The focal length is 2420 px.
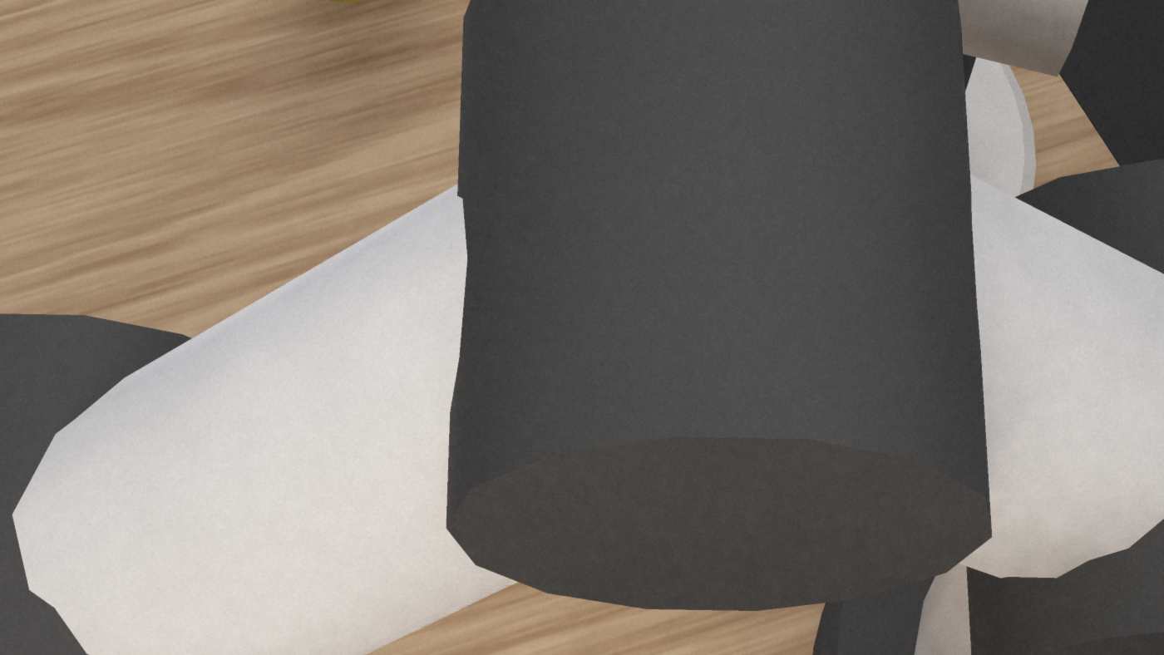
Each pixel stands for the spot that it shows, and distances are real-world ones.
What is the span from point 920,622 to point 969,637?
0.067 m

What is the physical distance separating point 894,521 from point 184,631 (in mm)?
135

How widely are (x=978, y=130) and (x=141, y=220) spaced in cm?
25.0

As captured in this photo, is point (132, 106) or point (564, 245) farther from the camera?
point (132, 106)

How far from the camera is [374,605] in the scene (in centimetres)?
43.2

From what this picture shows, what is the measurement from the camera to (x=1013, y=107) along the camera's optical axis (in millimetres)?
704

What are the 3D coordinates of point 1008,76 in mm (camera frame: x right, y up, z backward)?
(125, 74, -710)

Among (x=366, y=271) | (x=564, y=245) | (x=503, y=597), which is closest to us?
(x=564, y=245)

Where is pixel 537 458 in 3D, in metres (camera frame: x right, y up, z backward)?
(-0.007, -0.020, -0.367)

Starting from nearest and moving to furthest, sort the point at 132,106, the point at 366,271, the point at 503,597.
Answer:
the point at 366,271 < the point at 503,597 < the point at 132,106

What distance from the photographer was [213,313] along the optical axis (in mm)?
714

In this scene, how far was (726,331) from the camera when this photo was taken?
0.364m

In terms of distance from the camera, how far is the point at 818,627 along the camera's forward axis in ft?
2.204

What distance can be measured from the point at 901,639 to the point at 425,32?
0.810ft

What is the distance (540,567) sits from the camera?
41.5cm

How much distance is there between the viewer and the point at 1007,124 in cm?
70.2

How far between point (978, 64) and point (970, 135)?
0.024 metres

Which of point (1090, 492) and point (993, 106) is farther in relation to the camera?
point (993, 106)

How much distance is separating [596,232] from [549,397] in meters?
0.028

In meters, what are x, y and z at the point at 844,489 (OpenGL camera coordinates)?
(0.041, -0.025, -0.377)

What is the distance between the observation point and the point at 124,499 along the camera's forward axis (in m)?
0.439

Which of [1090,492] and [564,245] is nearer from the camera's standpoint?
[564,245]

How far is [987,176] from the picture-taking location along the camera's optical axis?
2.280 feet
